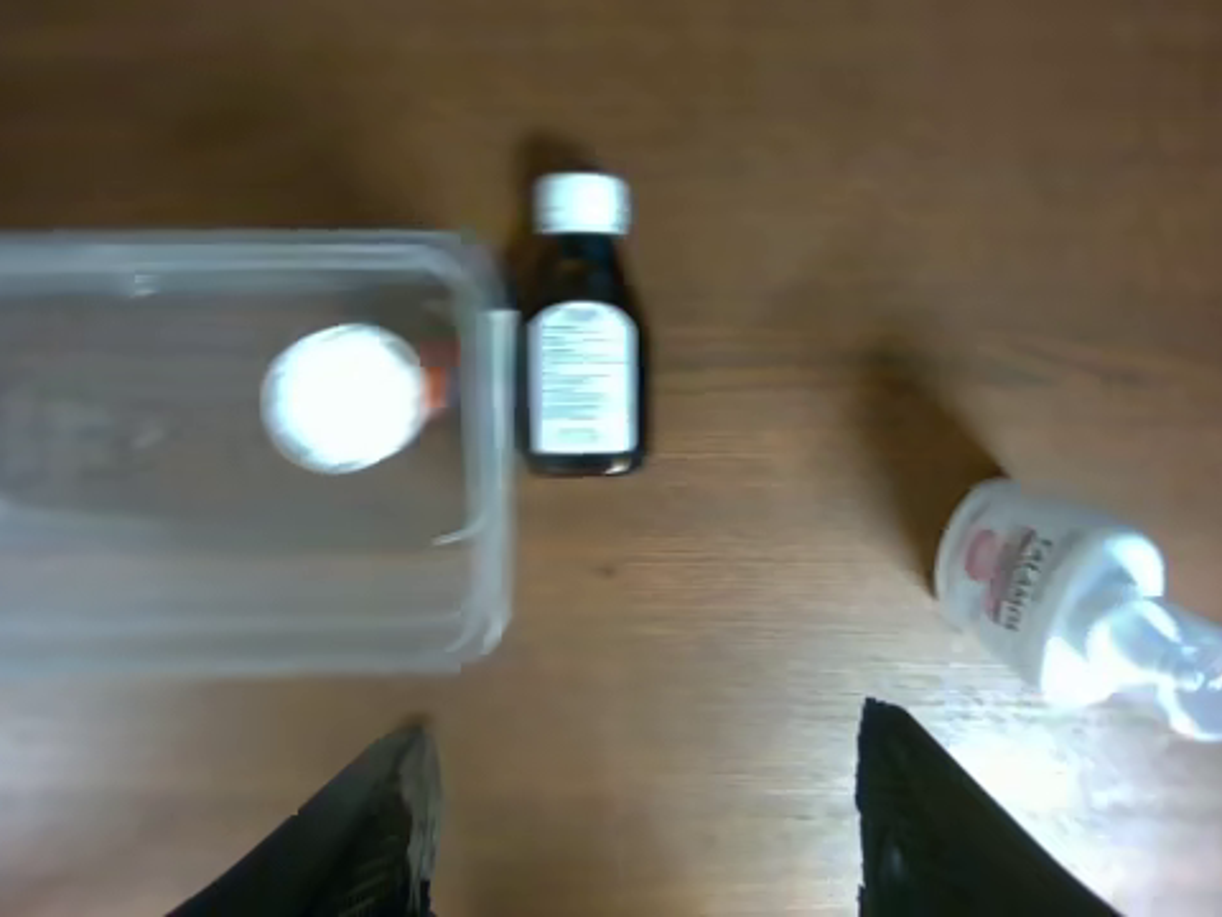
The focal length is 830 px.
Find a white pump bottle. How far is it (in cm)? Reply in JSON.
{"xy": [1083, 625], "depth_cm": 24.9}
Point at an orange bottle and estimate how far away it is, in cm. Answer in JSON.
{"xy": [342, 403], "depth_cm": 20.1}
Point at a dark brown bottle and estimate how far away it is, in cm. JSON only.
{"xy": [581, 357], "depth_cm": 30.5}
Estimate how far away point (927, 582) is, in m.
0.354
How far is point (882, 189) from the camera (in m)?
0.329
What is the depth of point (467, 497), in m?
0.349
